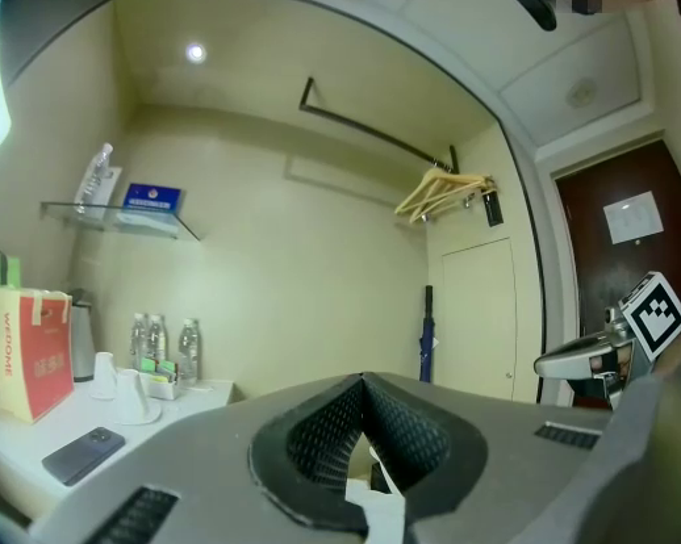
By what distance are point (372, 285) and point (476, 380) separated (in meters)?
0.64

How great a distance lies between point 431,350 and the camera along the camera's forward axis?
89.0 cm

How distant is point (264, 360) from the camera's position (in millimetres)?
685

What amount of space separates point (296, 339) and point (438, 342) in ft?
2.30

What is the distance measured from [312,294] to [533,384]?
3.003 feet

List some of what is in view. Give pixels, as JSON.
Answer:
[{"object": "red bag", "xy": [24, 348]}]

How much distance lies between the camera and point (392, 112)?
2.464ft

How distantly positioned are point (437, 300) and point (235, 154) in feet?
3.90

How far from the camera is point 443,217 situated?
38.28 inches

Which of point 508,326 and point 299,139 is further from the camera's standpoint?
point 299,139

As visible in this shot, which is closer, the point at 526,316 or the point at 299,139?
the point at 526,316

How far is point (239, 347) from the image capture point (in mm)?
662

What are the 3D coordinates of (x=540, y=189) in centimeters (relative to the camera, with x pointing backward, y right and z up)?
(-70.8, 105.2, 45.1)

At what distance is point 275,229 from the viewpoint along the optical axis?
2.541 feet

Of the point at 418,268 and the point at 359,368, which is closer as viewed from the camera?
the point at 359,368

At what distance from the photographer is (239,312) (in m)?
0.68

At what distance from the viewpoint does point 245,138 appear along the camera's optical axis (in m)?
0.78

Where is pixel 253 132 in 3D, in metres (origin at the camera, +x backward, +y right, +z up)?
(-0.792, -0.421, 0.650)
